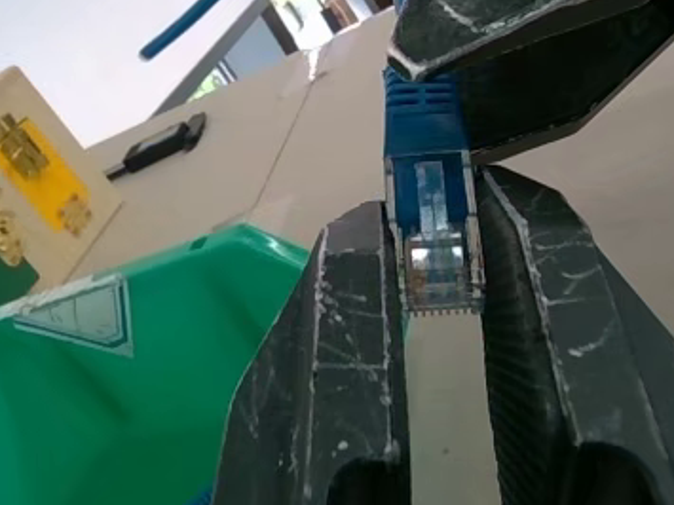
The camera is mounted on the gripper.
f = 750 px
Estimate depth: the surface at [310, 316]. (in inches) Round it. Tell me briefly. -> From the viewpoint of this photo, the surface at [310, 316] is 3 in away.
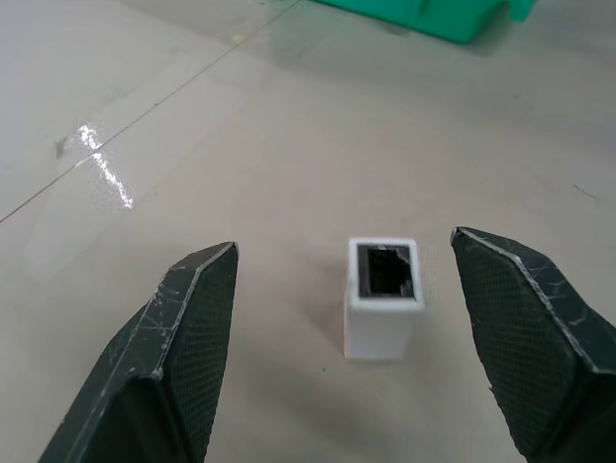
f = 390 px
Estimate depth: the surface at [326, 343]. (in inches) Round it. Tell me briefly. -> From the viewpoint of this photo, the surface at [326, 343] is 5 in away.
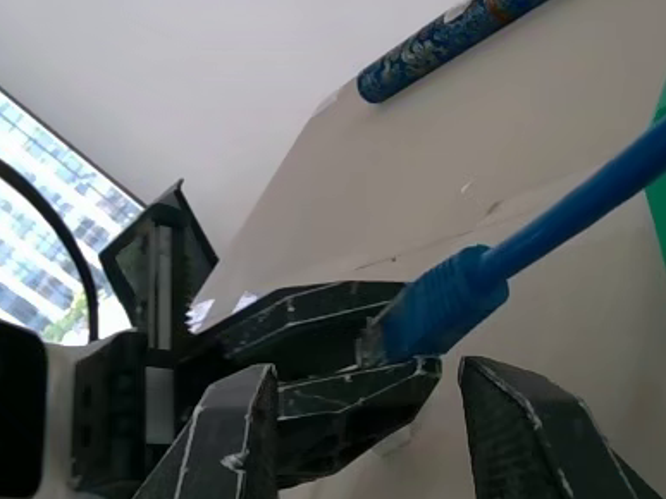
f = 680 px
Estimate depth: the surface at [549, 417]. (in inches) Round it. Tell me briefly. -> From the viewpoint of this photo, the surface at [549, 417] is 3 in away.
